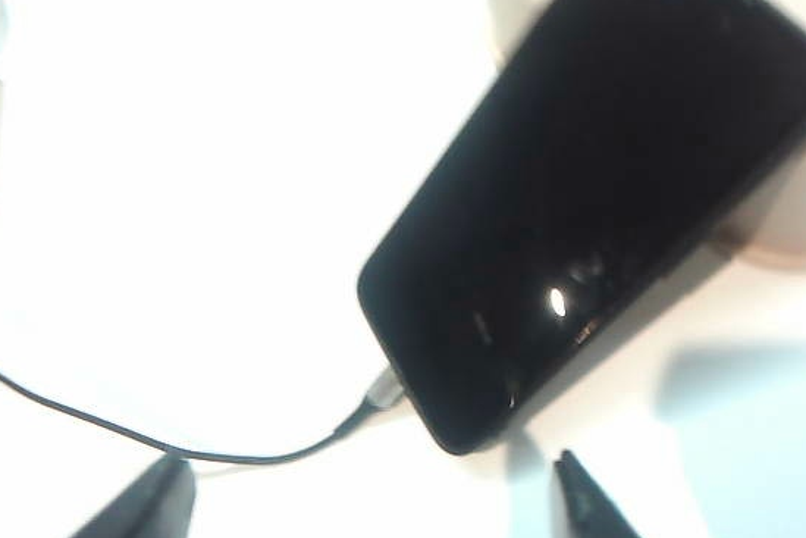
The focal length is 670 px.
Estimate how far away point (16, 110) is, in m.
0.479
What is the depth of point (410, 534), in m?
0.238
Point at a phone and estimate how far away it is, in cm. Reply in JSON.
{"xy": [655, 91], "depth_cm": 17.6}
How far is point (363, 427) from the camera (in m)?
0.261
